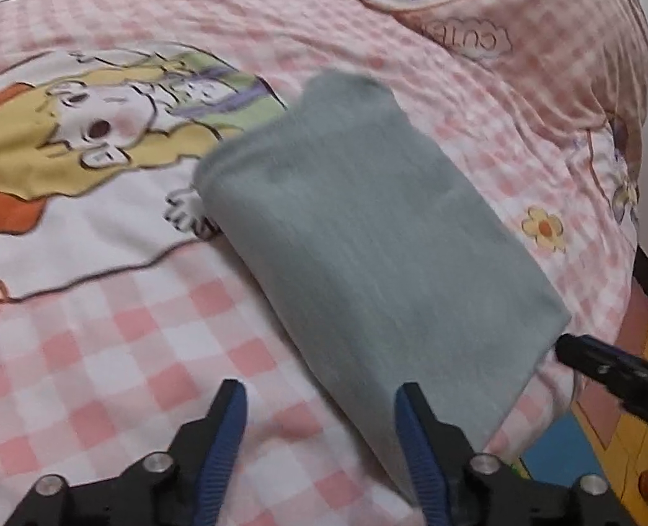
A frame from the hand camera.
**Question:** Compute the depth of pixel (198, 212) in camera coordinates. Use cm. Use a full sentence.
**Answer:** Looking through the camera, pixel (198, 212) is about 19.7 cm away.

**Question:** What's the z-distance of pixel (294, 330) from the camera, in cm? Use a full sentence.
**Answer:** From the lens, pixel (294, 330) is about 16.4 cm away.

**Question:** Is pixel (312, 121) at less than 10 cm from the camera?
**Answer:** No.

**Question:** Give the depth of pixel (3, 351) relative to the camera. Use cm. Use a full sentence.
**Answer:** Seen from the camera, pixel (3, 351) lies at a depth of 11.9 cm.

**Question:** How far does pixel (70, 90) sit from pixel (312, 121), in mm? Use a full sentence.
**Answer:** The vector from pixel (312, 121) to pixel (70, 90) has a length of 201 mm.

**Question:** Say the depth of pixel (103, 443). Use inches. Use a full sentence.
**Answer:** From where the picture was taken, pixel (103, 443) is about 4.5 in away.

